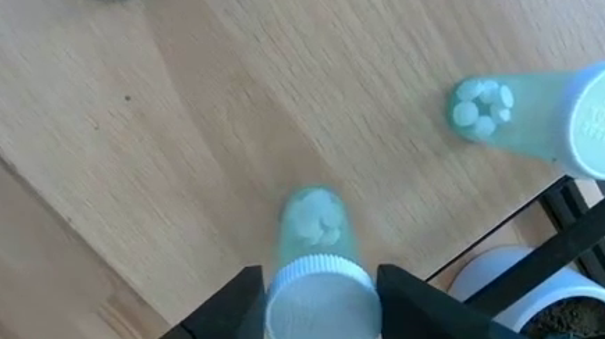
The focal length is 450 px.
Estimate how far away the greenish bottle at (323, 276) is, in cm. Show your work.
Actual size ~ 2.0 cm
Edge pixels: (274, 276), (369, 276)
Size in pixels = 369 - 274 = 95 px
Depth = focal length * actual size / size in pixels = 450 * 2.0 / 95 = 9.5 cm
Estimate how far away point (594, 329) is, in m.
0.290
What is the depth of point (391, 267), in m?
0.105
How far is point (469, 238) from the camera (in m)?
0.170
